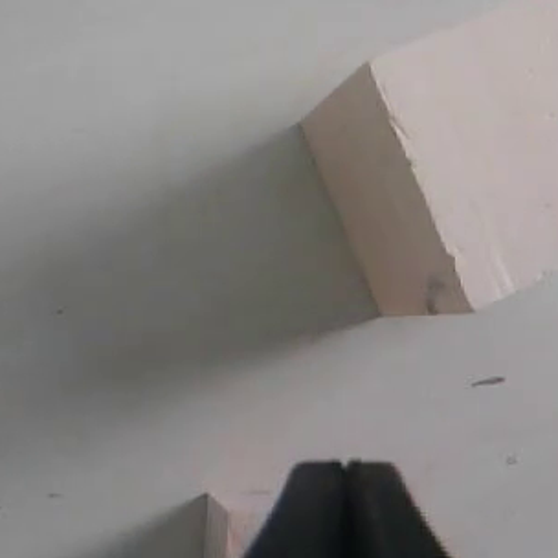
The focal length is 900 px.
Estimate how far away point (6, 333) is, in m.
0.300
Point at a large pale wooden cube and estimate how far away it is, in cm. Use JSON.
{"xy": [483, 155], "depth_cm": 26.8}
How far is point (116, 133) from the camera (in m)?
0.314
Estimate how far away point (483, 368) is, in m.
0.351
